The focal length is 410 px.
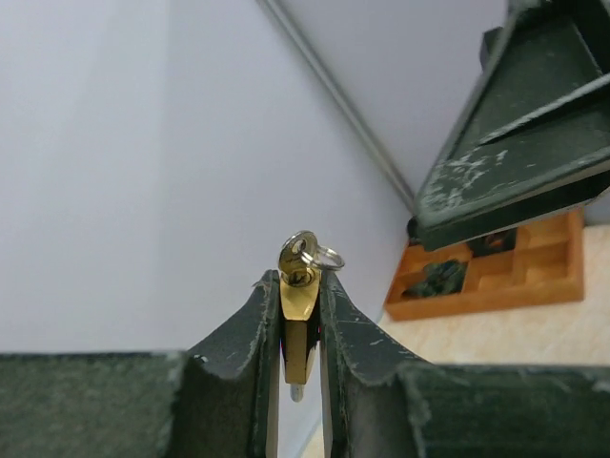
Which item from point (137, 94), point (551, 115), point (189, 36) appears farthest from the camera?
point (189, 36)

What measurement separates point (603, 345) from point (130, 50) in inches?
32.56

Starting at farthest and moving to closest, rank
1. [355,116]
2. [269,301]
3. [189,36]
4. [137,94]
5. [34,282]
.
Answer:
[355,116], [189,36], [137,94], [34,282], [269,301]

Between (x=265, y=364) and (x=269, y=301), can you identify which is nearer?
(x=265, y=364)

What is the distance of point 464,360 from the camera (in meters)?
0.674

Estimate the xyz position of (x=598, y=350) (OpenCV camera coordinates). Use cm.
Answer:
(39.4, 16.4, 55.2)

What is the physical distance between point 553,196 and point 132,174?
608 mm

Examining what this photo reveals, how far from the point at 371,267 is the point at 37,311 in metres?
0.638

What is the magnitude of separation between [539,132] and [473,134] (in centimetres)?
2.1

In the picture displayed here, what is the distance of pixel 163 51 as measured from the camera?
69.6 cm

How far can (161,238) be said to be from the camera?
0.668 metres

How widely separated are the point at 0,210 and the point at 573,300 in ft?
2.726

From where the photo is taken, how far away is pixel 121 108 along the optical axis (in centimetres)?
64.7

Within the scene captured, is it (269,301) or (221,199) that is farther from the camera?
(221,199)

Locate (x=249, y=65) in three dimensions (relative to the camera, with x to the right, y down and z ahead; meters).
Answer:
(-0.108, -0.317, 0.795)

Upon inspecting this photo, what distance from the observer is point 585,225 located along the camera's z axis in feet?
2.393

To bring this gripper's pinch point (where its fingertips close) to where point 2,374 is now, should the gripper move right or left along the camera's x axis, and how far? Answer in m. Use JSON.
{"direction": "left", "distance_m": 0.023}

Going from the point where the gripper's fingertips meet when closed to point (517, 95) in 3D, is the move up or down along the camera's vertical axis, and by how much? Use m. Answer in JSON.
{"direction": "up", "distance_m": 0.066}

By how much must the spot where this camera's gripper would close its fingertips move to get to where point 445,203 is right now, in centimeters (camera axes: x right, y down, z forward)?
(5.1, -2.8, -0.4)

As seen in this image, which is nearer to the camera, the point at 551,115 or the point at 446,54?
the point at 551,115

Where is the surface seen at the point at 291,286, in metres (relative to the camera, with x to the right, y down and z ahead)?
(-0.004, 0.017, 0.124)

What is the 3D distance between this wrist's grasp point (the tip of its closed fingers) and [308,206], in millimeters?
699

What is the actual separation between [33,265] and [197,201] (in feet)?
0.853

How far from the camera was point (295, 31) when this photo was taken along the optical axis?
85.9 centimetres

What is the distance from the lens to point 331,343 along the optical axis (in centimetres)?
8.8

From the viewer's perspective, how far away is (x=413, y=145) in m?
0.913

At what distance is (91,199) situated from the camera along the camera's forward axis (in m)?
0.611
